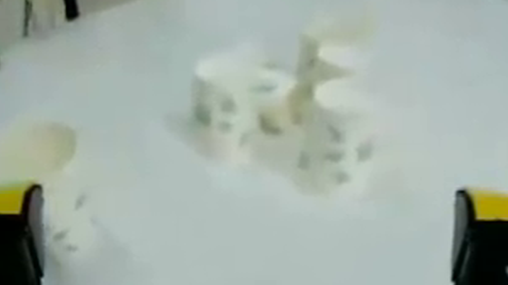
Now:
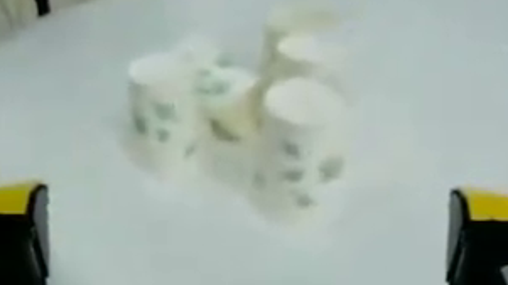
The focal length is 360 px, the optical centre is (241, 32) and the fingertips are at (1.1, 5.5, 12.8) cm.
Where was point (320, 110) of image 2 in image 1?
[360, 105]
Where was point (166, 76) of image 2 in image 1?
[228, 75]
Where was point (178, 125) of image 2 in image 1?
[236, 118]
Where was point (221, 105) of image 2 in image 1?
[269, 102]
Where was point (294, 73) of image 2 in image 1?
[331, 76]
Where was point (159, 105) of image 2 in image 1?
[223, 100]
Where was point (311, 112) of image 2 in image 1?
[354, 105]
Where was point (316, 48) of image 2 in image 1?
[347, 56]
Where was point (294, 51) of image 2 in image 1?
[331, 58]
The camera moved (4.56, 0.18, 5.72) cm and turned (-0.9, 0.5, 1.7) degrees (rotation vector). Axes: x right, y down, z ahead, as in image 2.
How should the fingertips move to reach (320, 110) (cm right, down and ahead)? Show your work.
Match in image 1: (360, 105)
Lens distortion: too large to triangulate
Depth by eye ≈ 21.2 cm
Right of the camera ≈ 4.8 cm
Down from the camera ≈ 4.8 cm
From the fingertips = (right, down, depth) − fingertips = (4.8, 4.8, 21.2) − (1.1, 5.5, 12.8) = (3.7, -0.7, 8.4) cm
Between the fingers? no
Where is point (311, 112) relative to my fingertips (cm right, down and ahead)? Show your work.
Match in image 1: (354, 105)
Lens distortion: too large to triangulate
Depth by eye ≈ 21.0 cm
Right of the camera ≈ 4.2 cm
Down from the camera ≈ 4.8 cm
From the fingertips = (right, down, depth) − fingertips = (4.2, 4.8, 21.0) − (1.1, 5.5, 12.8) = (3.1, -0.7, 8.2) cm
Between the fingers? no
